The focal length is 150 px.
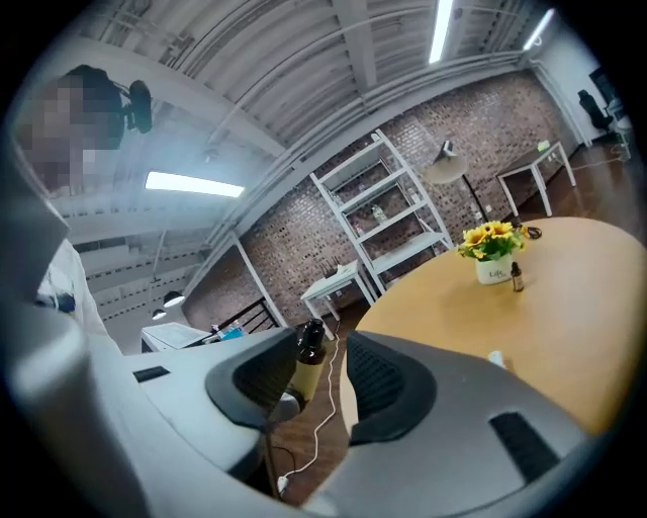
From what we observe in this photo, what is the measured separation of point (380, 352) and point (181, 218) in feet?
10.779

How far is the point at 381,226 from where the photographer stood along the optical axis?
1654mm

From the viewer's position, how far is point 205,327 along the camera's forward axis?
15.182 ft

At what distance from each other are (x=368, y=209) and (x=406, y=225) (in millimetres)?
638

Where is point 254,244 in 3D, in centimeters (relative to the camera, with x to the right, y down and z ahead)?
(-142.2, -16.9, 314.1)

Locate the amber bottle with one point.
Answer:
(305, 367)

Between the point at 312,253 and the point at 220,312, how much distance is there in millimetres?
3676

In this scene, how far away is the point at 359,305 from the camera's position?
254.0 centimetres

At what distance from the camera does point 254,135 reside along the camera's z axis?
1.442m

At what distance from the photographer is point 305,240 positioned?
107.89 inches

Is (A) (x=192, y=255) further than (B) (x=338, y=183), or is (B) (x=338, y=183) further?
(A) (x=192, y=255)

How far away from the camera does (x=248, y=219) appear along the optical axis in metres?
3.064

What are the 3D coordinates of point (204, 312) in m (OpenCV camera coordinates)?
(-4.061, 2.115, 4.418)

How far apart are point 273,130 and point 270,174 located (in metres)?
0.705

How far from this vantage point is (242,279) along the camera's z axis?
11.334 feet

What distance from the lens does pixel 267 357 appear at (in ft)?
0.232

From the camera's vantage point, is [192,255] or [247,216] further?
[192,255]

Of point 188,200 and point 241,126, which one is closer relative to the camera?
point 241,126
